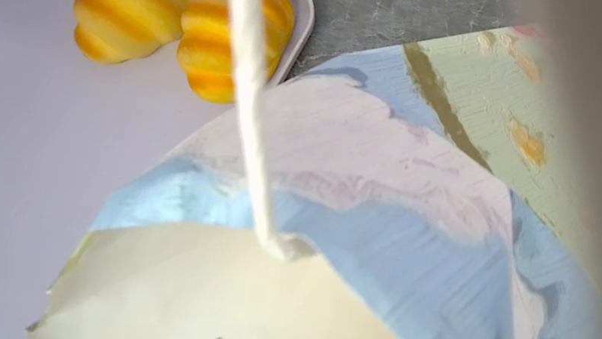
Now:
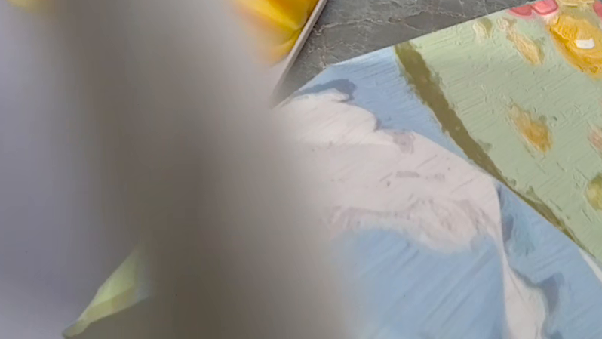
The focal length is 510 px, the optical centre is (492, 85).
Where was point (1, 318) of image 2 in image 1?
out of view
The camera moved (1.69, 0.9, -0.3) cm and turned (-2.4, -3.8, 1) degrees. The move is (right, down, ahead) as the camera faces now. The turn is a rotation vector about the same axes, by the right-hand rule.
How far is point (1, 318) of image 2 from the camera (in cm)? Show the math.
Match in image 1: out of view, so can't triangulate
Depth ≈ 31.3 cm
